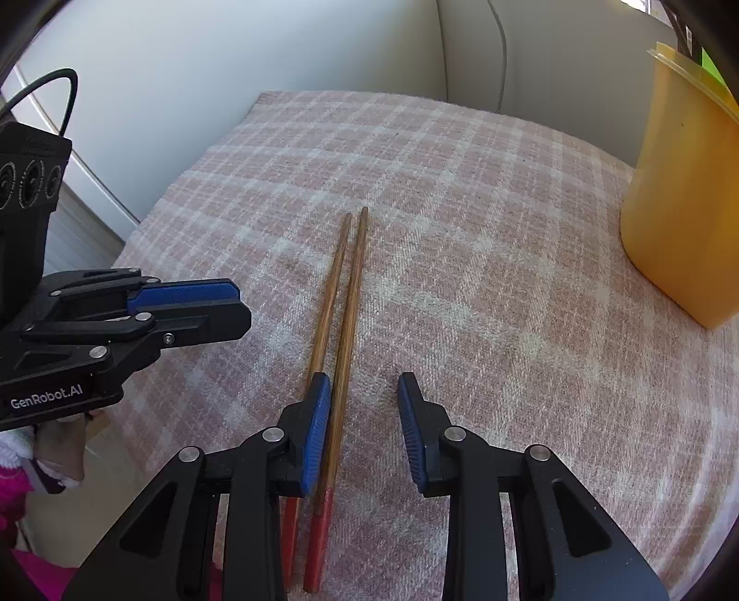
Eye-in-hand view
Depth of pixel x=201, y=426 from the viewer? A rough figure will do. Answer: about 13cm
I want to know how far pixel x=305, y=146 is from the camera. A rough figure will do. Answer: about 23cm
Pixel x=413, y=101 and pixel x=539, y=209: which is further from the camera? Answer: pixel x=413, y=101
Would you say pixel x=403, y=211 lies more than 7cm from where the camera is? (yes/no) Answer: yes
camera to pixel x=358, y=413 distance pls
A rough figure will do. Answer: about 12cm
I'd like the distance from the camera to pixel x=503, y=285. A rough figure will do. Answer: about 13cm
